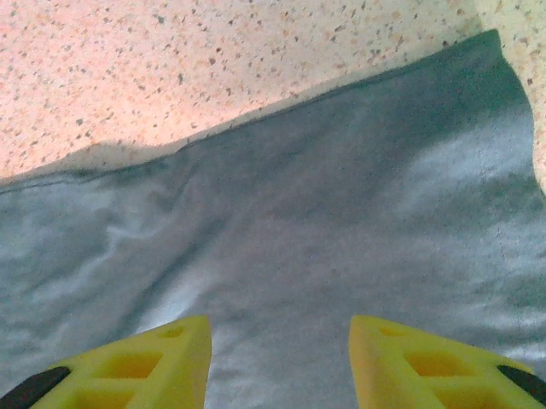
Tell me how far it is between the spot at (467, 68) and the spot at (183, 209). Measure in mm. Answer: approximately 158 mm
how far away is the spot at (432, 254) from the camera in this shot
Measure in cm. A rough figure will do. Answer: approximately 17 cm
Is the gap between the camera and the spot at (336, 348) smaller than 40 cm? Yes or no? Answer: yes
